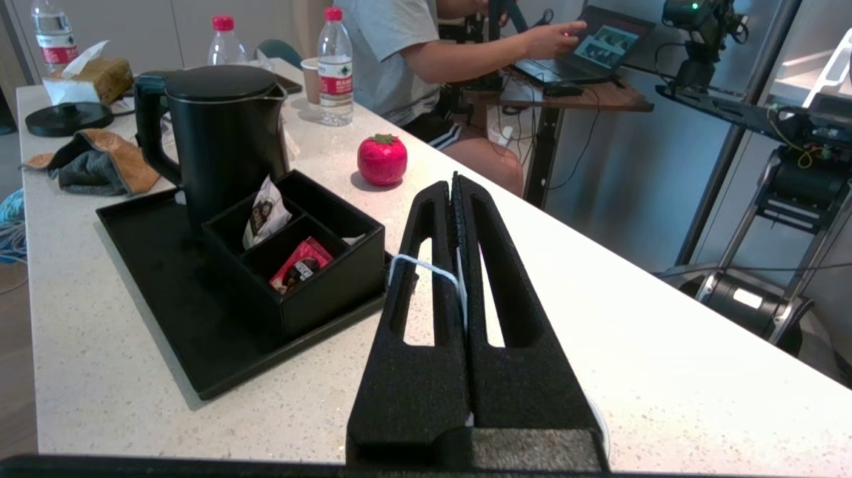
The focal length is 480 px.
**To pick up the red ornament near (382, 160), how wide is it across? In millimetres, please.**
74 millimetres

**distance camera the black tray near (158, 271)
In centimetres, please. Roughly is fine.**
54 centimetres

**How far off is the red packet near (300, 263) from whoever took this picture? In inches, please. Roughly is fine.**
19 inches

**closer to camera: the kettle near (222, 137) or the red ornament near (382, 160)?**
The kettle

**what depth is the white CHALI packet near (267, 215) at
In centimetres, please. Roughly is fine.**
50 centimetres

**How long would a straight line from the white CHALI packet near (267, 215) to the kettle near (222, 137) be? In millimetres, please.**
98 millimetres

